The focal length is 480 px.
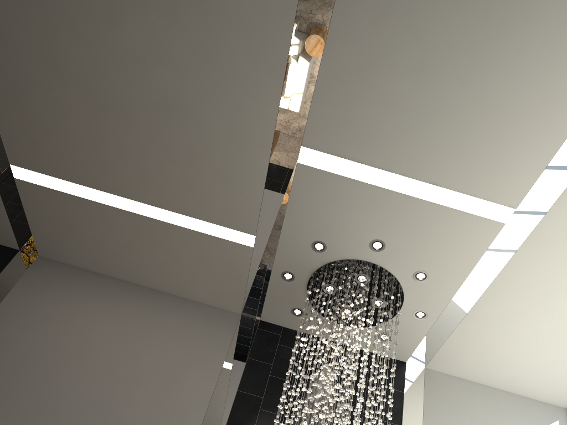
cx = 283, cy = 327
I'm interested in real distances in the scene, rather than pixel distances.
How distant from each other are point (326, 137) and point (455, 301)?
108 inches

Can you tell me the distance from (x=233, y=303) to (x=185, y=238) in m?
1.28

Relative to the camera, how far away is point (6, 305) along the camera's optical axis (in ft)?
21.8

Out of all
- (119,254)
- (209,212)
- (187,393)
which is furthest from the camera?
(119,254)

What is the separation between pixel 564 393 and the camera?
708 cm

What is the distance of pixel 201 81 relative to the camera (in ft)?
15.3

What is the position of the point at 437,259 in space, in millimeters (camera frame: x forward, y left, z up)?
(5699, -1841, 804)

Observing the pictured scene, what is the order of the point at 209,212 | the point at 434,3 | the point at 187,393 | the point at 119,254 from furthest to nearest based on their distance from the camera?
the point at 119,254, the point at 187,393, the point at 209,212, the point at 434,3

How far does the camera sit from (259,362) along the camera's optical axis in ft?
22.5

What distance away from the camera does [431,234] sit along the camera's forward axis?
5448 millimetres

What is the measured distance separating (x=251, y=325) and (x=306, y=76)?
368cm

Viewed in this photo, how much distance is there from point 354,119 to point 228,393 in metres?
3.72

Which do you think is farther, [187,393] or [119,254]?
[119,254]

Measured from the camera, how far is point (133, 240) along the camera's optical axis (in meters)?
6.58

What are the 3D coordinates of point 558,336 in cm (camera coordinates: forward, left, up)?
(623, -359, -12)

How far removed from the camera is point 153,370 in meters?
6.46

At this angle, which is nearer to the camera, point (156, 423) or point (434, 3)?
point (434, 3)

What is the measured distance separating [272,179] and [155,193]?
1.53 m

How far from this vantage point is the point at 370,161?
4921 millimetres

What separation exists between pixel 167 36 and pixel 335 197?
2.26 m

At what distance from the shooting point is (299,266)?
20.6 ft

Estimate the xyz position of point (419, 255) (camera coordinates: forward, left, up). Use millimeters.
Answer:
(5712, -1626, 852)
